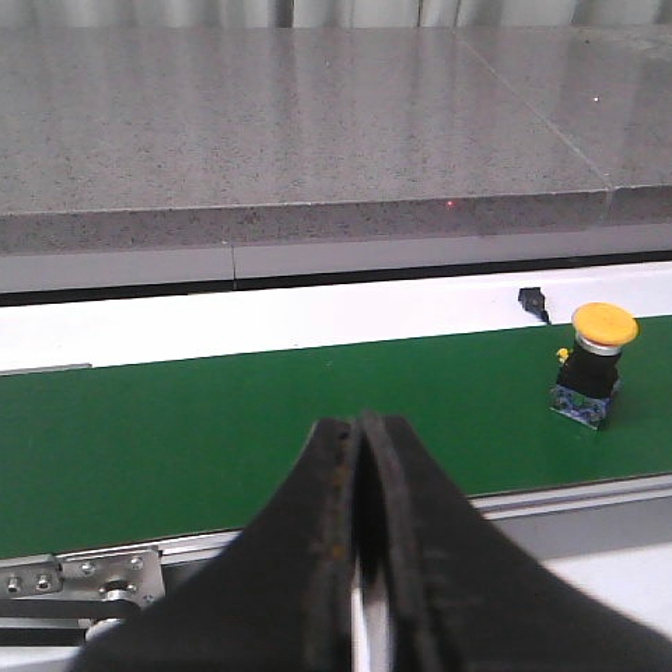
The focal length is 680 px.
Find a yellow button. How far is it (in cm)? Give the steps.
Location: (602, 322)
Edge pixels: (573, 324), (636, 324)
Size in the image = 636 - 573 = 63 px
True size ≈ 3.7 cm
Distance = focal length · true size / size in the image = 680 · 3.7 / 63 = 39.9 cm
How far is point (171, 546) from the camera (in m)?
0.372
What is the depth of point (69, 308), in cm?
64.5
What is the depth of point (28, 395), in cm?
45.5
